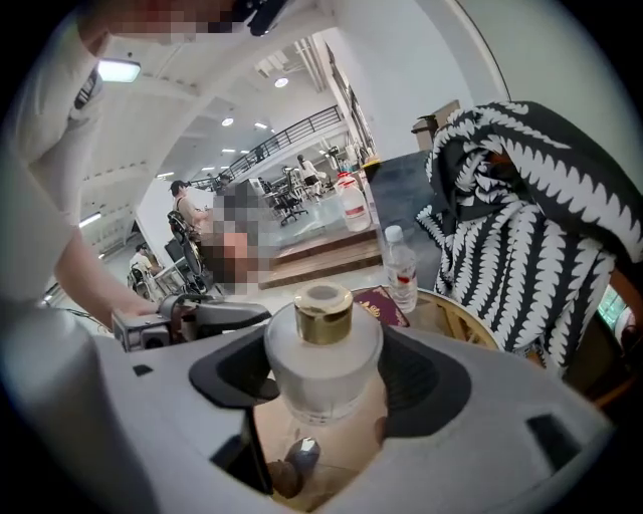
(1) Point to any container, then give the depth in mm.
Solution: [323, 366], 61mm
(2) So how far away from us is the gold cap in this picture (mm)? Number only.
Solution: 62
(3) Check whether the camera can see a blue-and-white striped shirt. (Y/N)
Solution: N.
(4) Kindly provide the distance between pixel [341, 390] and pixel [314, 127]. Measure in mm. Number only.
Solution: 7560
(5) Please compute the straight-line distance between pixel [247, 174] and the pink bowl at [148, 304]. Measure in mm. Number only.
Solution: Not in frame.
(6) How far into the scene is pixel [286, 337], counting from the camera (mm)? Number only.
Solution: 70
